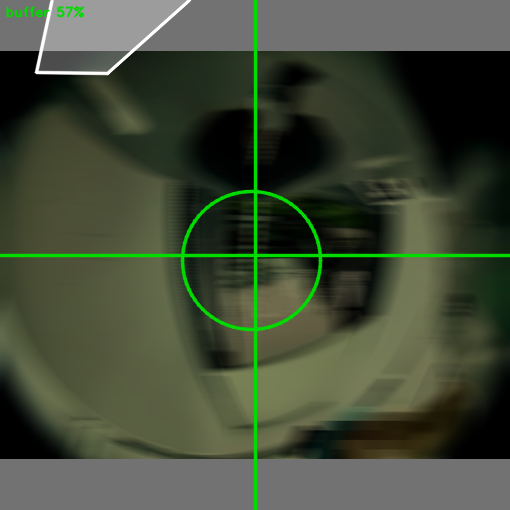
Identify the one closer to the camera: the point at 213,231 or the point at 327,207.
point at 213,231
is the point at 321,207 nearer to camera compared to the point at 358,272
No
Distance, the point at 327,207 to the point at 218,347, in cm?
94.0
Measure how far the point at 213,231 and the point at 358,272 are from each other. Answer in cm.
68.3
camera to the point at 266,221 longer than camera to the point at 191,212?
Yes
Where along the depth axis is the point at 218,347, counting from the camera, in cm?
29.3
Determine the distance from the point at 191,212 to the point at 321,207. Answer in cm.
81.3
